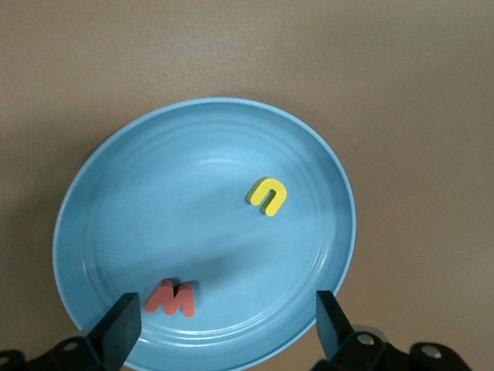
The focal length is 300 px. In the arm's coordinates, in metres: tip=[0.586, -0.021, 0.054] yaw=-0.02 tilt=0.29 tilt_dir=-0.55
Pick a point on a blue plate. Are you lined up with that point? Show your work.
Blue plate: pixel (155, 210)
Spot straight below the gripper: (214, 251)
Error right in the picture ~ -0.038 m
Error up in the picture ~ 0.034 m
Picture right, in the arm's axes = (cos(yaw), sin(yaw)) = (cos(-0.02), sin(-0.02)) = (1.000, -0.020)
Picture up, in the arm's axes = (-sin(yaw), cos(yaw)) = (0.020, 1.000)
Move = error right * picture right + error up * picture up = -0.038 * (1.000, -0.020) + 0.034 * (0.020, 1.000) = (-0.037, 0.035) m
Goal = tip + move = (0.586, -0.021) + (-0.037, 0.035) = (0.549, 0.014) m
Distance to move = sqrt((-0.037)**2 + 0.035**2) = 0.051 m
Lined up (within 0.02 m)? 0.051 >= 0.02, so no
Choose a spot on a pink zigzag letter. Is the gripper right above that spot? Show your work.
Pink zigzag letter: pixel (162, 295)
Spot straight below the gripper: (214, 251)
Error right in the picture ~ -0.038 m
Error up in the picture ~ -0.026 m
Picture right, in the arm's axes = (cos(yaw), sin(yaw)) = (cos(-0.02), sin(-0.02)) = (1.000, -0.020)
Picture up, in the arm's axes = (-sin(yaw), cos(yaw)) = (0.020, 1.000)
Move = error right * picture right + error up * picture up = -0.038 * (1.000, -0.020) + (-0.026) * (0.020, 1.000) = (-0.039, -0.025) m
Goal = tip + move = (0.586, -0.021) + (-0.039, -0.025) = (0.547, -0.046) m
Distance to move = sqrt((-0.039)**2 + (-0.025)**2) = 0.046 m
Lined up (within 0.02 m)? 0.046 >= 0.02, so no
